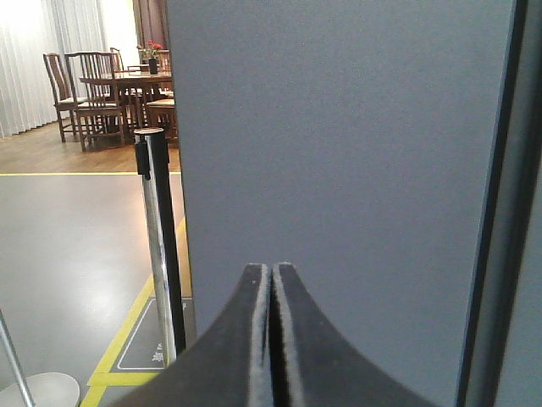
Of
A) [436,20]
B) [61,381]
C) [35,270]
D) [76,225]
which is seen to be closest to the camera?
[436,20]

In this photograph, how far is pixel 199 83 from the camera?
0.497m

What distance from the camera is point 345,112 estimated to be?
1.588 ft

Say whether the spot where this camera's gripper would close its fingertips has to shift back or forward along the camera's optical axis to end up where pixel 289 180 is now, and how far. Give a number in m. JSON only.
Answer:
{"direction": "forward", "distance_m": 0.391}

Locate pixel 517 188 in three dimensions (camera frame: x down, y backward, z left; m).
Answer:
(0.001, -0.498, -0.294)

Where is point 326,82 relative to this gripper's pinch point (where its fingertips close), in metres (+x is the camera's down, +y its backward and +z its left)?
(-0.149, -0.357, -0.067)

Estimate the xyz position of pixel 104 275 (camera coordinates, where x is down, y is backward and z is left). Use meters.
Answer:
(0.413, -2.003, 0.767)

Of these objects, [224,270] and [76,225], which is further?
[76,225]

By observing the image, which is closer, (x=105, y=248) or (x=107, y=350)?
(x=107, y=350)

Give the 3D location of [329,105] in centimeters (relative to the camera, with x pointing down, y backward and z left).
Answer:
(-9.4, -48.3, -7.1)

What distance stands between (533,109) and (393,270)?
0.801ft

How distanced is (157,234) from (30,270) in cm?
158.4

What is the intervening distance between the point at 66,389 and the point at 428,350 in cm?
115.3

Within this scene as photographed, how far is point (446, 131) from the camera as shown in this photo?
0.487 meters

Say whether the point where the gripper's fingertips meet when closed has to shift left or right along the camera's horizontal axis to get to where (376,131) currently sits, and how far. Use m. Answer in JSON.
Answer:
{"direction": "right", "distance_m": 0.127}

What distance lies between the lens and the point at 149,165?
88.3 cm

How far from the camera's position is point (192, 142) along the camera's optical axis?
0.503m

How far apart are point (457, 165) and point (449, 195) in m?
0.037

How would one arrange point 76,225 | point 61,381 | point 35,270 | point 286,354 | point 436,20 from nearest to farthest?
point 286,354
point 436,20
point 61,381
point 35,270
point 76,225

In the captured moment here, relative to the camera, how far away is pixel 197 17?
0.482 m

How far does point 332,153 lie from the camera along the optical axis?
1.638 ft

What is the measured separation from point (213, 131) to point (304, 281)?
0.743 feet

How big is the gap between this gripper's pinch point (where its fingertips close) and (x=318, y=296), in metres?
0.458

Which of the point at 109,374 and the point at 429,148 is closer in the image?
the point at 429,148

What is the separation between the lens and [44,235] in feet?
8.390

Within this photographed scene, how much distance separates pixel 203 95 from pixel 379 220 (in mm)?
264

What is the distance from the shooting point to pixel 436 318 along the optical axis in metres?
0.566
